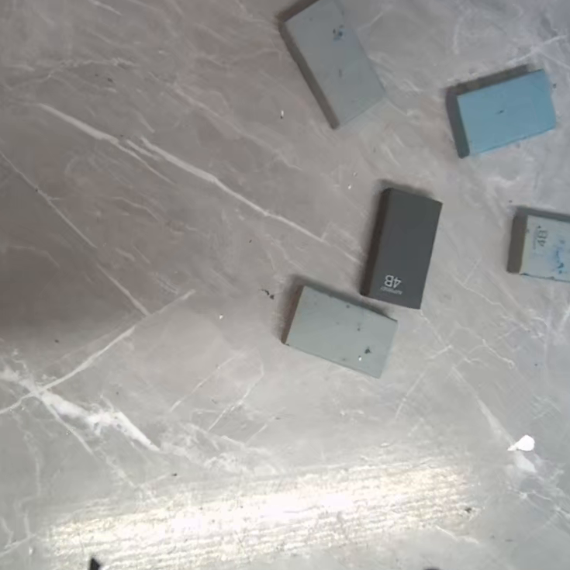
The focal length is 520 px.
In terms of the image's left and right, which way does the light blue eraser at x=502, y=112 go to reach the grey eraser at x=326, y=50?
left

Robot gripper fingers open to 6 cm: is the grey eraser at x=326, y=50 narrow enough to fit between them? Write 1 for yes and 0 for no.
1

